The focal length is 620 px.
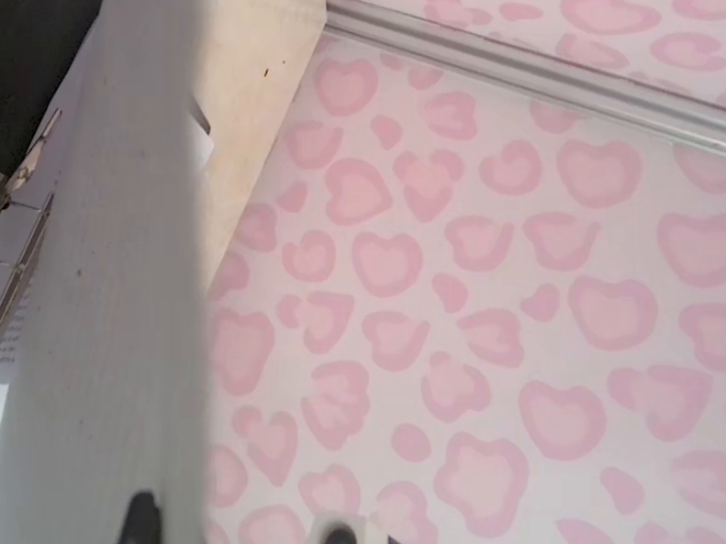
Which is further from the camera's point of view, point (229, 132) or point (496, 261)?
point (496, 261)

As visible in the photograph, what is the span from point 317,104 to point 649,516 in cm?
48.2

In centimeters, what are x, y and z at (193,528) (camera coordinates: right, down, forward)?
(-2.3, 3.2, 8.6)

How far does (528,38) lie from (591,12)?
0.077 meters

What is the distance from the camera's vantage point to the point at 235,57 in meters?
0.449

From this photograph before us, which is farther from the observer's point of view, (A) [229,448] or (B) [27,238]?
(A) [229,448]

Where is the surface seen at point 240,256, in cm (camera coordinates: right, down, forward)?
(-14.3, -1.5, 71.9)

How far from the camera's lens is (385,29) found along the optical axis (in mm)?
709

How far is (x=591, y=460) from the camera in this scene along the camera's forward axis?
71.0cm

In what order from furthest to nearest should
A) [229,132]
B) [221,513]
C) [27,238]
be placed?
1. [221,513]
2. [229,132]
3. [27,238]

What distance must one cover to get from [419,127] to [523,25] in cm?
13.9

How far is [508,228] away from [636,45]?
0.639ft

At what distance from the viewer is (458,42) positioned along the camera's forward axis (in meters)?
0.708

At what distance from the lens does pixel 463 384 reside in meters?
0.713

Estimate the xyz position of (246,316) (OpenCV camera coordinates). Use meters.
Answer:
(-0.134, 0.049, 0.715)

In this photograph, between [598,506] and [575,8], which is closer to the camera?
[575,8]

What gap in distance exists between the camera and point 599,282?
2.367ft

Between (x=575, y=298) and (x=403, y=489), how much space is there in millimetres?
248

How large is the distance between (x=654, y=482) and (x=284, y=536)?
34.6 cm

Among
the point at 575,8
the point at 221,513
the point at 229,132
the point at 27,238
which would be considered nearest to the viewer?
the point at 27,238

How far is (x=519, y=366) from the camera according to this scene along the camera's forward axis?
715mm

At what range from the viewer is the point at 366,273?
0.721 metres

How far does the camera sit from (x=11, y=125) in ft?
0.723
